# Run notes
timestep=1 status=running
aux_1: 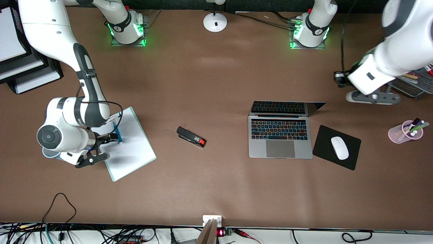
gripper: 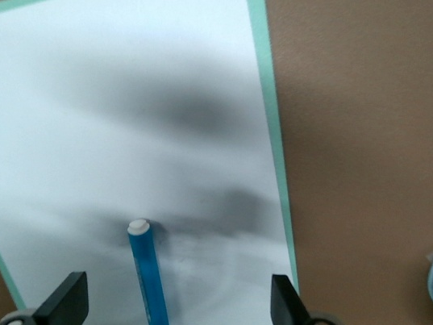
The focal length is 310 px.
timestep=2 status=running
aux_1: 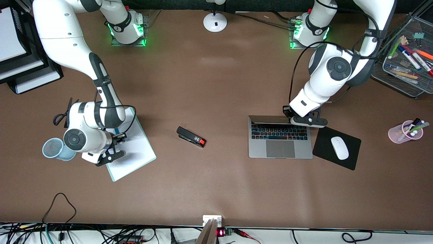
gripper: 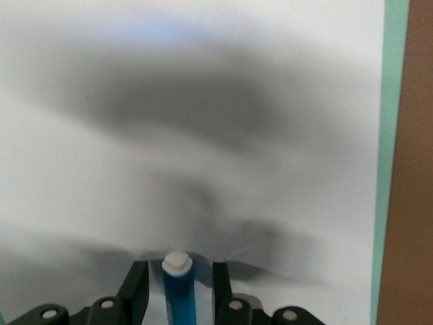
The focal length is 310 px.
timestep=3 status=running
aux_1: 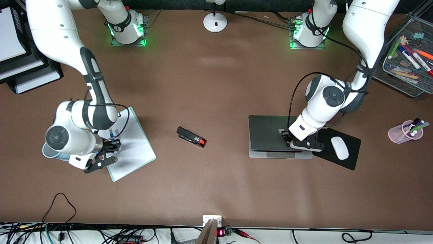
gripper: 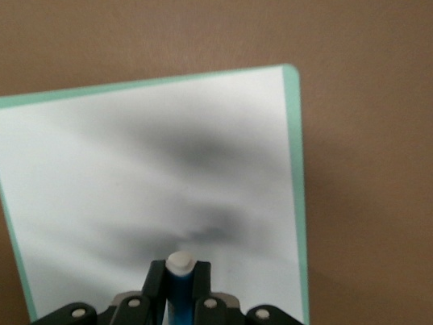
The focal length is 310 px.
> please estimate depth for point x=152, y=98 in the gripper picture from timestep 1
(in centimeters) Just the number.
19.3
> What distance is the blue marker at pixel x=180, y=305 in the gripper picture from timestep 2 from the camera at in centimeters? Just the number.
15.5
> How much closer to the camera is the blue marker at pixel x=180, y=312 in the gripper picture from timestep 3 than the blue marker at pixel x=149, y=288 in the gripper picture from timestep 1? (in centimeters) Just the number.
6.0
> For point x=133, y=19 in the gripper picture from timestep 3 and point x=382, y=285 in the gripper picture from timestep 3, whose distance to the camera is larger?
point x=382, y=285 in the gripper picture from timestep 3
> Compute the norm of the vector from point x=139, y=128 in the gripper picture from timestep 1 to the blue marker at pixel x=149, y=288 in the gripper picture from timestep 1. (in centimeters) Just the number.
11.5
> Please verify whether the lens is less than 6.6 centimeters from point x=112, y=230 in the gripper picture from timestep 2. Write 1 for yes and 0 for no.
0
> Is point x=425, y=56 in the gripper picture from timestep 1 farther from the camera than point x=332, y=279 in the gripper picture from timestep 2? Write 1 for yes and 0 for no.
1
